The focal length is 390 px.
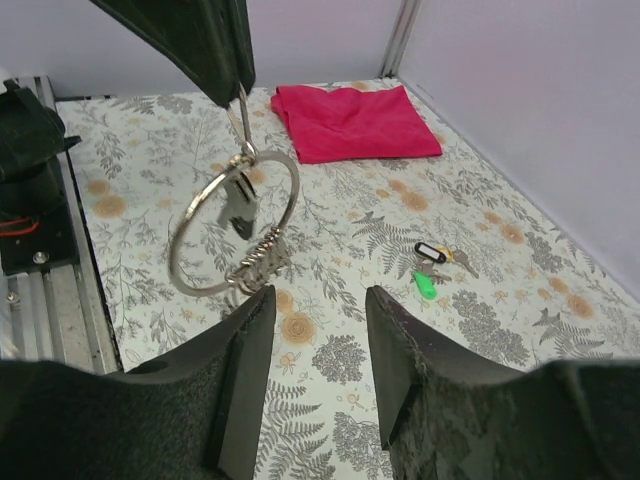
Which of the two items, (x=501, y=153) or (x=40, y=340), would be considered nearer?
(x=40, y=340)

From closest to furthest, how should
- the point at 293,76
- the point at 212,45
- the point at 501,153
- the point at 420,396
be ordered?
the point at 420,396, the point at 212,45, the point at 501,153, the point at 293,76

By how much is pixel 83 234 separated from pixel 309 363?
311 millimetres

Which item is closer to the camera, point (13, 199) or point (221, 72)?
point (221, 72)

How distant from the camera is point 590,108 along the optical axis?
0.622m

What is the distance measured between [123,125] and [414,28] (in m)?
0.664

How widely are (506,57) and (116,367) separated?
79.2cm

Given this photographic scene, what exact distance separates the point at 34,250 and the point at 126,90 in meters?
0.417

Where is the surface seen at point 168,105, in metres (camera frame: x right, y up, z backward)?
(-0.266, 0.238, -0.666)

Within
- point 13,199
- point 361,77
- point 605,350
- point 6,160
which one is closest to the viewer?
point 6,160

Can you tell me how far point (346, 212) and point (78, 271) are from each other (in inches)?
14.01

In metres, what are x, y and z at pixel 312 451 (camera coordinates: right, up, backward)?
(-0.010, -0.196, -0.369)

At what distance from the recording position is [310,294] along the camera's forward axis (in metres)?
0.483

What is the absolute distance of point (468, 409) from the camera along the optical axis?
4.8 centimetres

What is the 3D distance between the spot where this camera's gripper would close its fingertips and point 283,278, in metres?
0.345

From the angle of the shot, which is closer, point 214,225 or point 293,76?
point 214,225

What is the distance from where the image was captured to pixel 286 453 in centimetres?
36.3

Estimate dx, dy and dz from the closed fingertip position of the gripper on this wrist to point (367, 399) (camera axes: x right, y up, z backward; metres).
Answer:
(0.047, -0.145, -0.263)

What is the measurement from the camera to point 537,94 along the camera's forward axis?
0.688m

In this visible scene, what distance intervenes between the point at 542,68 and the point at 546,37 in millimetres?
48

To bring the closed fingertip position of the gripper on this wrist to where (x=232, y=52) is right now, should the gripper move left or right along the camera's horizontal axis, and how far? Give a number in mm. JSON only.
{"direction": "left", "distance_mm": 34}

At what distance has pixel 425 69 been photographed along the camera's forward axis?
35.09 inches

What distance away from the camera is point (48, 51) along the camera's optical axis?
0.621m

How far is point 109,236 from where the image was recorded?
0.472 m

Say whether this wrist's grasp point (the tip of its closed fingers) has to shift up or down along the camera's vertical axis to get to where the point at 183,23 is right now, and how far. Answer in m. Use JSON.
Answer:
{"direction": "up", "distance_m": 0.102}

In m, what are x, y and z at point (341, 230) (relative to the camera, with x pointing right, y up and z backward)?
(0.026, 0.020, -0.564)

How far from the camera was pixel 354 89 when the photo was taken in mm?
803
